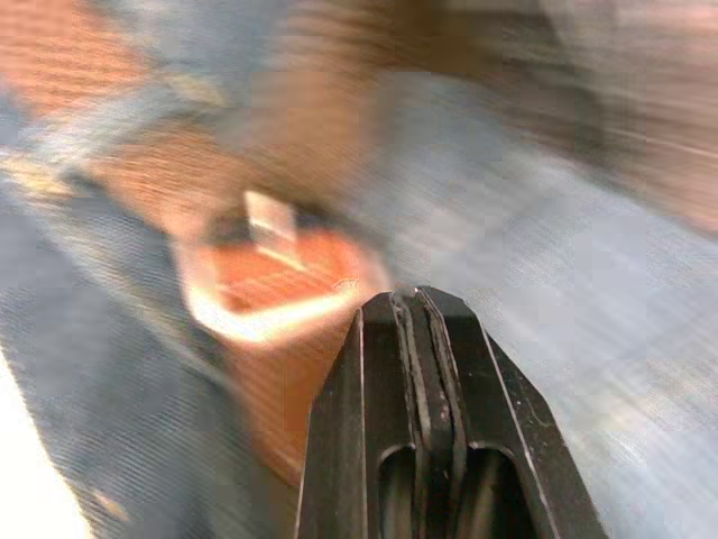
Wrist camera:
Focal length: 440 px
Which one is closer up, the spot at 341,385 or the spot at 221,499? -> The spot at 341,385.
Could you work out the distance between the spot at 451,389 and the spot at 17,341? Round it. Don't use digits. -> Ten centimetres.
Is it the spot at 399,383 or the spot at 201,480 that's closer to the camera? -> The spot at 399,383.
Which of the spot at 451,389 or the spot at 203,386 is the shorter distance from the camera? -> The spot at 451,389.
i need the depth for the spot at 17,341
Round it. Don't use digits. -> Ten centimetres.
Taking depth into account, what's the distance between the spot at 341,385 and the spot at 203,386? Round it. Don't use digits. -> Four centimetres.
